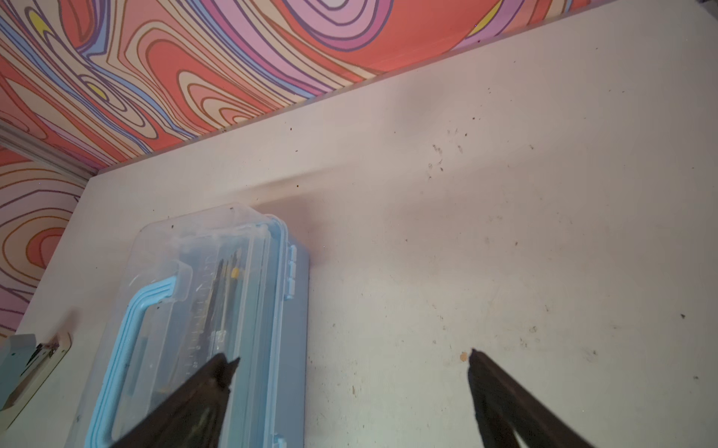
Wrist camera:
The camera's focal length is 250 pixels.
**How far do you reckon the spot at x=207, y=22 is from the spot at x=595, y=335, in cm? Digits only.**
58.8

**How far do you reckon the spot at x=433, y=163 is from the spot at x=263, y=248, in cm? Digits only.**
22.7

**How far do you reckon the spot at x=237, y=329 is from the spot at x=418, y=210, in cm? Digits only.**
22.3

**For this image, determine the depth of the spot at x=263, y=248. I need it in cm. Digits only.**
24.1

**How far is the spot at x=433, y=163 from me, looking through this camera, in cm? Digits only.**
32.0

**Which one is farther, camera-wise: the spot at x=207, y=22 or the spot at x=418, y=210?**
spot at x=207, y=22

